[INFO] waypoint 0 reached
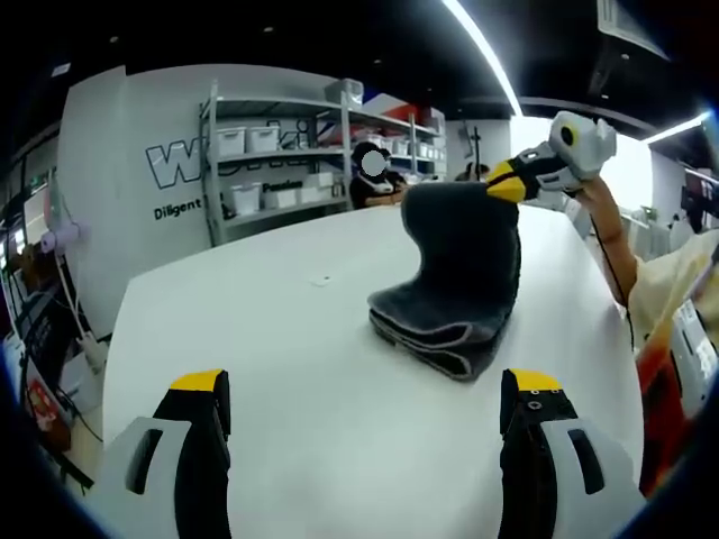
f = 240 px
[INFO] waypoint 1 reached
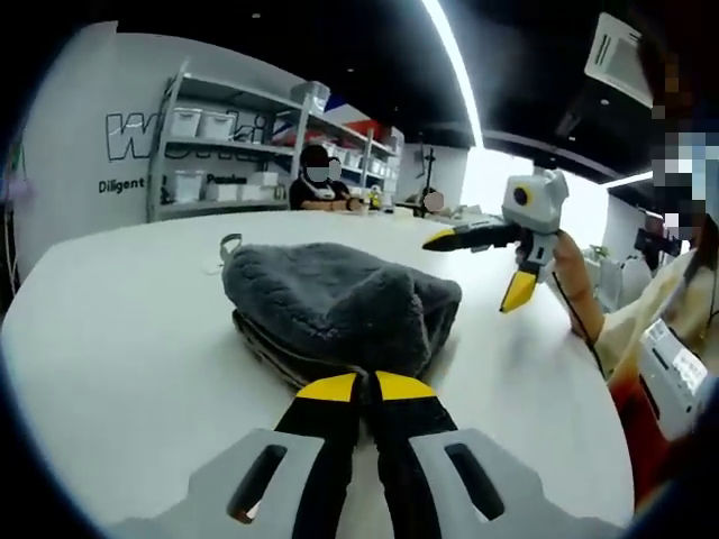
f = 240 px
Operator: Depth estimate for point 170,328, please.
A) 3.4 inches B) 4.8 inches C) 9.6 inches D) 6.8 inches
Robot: D
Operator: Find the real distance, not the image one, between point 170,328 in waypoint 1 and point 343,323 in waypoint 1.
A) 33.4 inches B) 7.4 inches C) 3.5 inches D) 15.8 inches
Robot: B
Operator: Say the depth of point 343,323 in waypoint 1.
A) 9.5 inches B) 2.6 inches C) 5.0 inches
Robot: C
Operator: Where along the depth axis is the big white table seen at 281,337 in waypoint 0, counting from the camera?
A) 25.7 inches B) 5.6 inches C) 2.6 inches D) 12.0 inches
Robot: D
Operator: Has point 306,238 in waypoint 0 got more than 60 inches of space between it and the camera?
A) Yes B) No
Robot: B
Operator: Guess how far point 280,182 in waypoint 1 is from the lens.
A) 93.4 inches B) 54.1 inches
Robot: A
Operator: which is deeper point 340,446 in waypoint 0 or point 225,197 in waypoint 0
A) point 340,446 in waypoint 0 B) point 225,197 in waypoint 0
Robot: B
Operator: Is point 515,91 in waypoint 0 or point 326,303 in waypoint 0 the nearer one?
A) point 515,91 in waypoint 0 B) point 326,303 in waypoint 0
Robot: B
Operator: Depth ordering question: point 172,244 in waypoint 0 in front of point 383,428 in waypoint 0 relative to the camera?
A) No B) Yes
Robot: A
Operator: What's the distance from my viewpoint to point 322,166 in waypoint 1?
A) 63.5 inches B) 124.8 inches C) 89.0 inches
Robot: A
